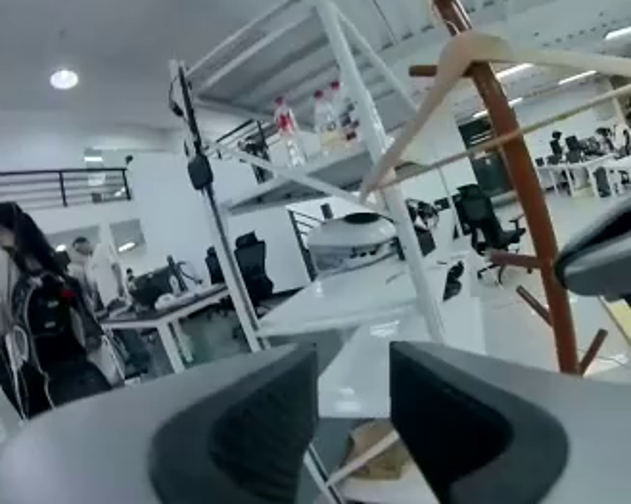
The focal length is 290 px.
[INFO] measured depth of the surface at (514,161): 0.30m
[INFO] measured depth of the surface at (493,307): 2.37m
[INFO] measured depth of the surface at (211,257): 5.29m
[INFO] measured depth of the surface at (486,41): 0.26m
